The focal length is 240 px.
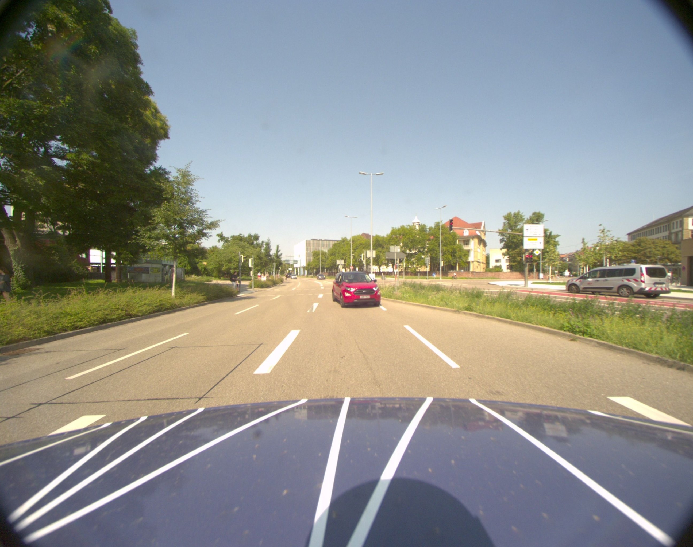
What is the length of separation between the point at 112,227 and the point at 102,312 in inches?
366

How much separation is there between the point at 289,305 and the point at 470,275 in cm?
7697

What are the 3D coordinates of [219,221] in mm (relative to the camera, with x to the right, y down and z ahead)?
(-7121, -3007, 13448)

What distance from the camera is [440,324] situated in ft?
24.7

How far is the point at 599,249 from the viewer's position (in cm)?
2222

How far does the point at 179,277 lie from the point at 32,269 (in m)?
14.2

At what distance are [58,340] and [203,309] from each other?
19.9ft

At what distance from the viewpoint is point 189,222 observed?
12.0 meters

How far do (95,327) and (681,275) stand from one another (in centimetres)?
4408

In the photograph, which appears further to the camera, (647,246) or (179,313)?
(647,246)

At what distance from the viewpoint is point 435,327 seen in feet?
23.9

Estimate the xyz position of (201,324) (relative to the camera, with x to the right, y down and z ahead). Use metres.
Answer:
(-5.20, 1.70, 8.67)

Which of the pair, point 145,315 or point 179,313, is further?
point 179,313

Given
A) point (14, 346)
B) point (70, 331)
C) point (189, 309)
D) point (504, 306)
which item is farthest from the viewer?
point (189, 309)

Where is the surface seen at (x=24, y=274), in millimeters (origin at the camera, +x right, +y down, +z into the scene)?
(-20464, -117, 15385)

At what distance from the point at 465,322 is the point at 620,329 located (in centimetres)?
342

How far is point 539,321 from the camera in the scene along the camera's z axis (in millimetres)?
6306

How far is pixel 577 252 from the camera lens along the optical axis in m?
29.1

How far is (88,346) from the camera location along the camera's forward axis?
6107 mm

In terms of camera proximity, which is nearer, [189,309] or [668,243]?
[189,309]

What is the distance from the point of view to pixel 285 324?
820cm

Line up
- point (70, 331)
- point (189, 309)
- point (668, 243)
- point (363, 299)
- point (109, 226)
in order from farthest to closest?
1. point (668, 243)
2. point (109, 226)
3. point (189, 309)
4. point (363, 299)
5. point (70, 331)

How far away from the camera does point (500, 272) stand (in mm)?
74752
